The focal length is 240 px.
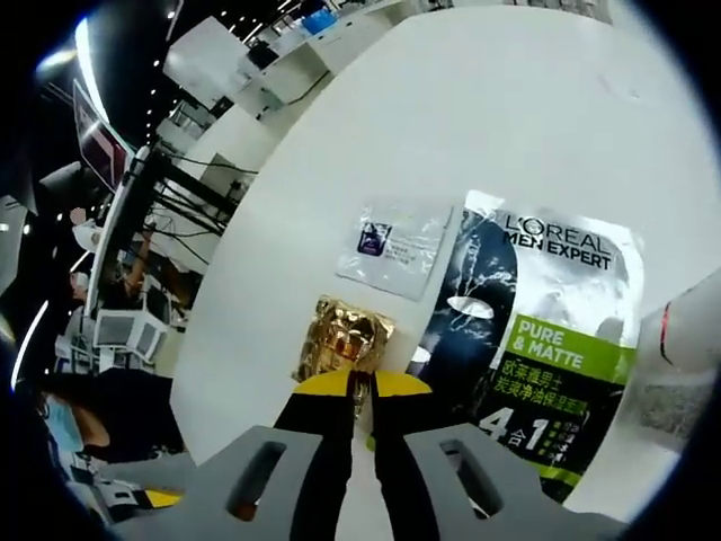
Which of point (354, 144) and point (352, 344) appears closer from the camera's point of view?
point (352, 344)

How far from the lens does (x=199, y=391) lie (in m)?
0.21

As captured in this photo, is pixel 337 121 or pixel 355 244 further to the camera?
pixel 337 121

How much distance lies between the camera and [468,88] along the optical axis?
0.581 feet

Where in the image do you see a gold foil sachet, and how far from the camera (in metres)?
(341, 343), 0.131 metres

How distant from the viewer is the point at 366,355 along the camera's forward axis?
122 millimetres

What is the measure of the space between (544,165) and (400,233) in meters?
0.12

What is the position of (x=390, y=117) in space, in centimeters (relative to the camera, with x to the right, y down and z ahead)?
(2.9, -15.4, 21.1)

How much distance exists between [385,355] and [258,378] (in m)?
0.12

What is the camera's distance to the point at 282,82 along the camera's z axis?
2324 millimetres

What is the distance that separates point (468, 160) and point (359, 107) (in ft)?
0.57

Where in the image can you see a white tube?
[682,361]

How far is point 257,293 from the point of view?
0.680 ft

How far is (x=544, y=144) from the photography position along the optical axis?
120mm

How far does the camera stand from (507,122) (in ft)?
0.47

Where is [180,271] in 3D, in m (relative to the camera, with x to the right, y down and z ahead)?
(-1.440, 0.033, 1.490)

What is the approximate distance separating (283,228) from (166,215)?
149.6 centimetres

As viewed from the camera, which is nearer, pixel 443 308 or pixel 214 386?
pixel 443 308

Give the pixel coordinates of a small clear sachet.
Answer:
(394,245)

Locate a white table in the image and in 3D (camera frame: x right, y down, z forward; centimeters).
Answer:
[484, 124], at (10.1, -11.7, 15.2)

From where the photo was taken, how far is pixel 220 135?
125.3cm
